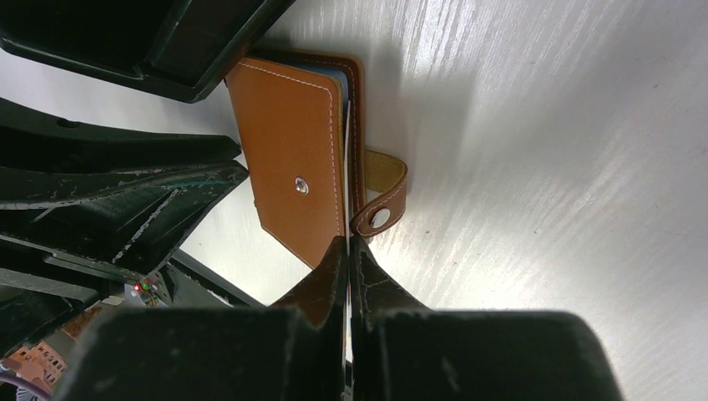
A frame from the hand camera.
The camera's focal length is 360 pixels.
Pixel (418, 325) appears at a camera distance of 3.3 centimeters.
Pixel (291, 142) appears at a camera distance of 15.6 centimeters.
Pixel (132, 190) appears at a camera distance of 16.6 centimeters.
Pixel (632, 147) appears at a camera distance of 11.1 centimeters.
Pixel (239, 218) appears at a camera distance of 26.2 centimeters.
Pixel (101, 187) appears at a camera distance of 15.8 centimeters.
